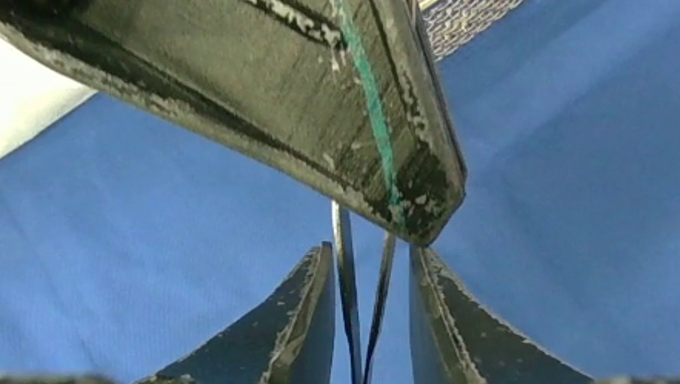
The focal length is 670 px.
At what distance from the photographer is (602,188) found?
291 mm

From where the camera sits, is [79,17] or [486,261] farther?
[486,261]

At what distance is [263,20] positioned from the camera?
106 millimetres

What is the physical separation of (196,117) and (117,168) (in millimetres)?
250

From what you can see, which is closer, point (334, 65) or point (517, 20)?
point (334, 65)

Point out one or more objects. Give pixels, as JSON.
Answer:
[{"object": "slim steel instrument", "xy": [350, 321]}]

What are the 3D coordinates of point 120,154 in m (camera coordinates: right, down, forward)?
(-0.111, -0.019, 0.344)

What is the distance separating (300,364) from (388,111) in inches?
1.70

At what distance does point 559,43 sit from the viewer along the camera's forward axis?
0.318 metres

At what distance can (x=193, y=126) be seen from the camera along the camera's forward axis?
10.9cm

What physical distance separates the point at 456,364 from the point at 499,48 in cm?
26.7

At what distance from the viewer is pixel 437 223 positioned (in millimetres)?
112

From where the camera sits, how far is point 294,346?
88 mm

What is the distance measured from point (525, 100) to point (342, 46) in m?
0.225

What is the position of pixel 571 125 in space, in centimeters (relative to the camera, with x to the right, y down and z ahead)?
(10.8, -3.1, 30.3)

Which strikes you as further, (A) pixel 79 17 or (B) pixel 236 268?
(B) pixel 236 268

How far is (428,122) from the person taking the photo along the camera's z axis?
0.106 m

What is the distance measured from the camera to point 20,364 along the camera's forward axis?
317mm
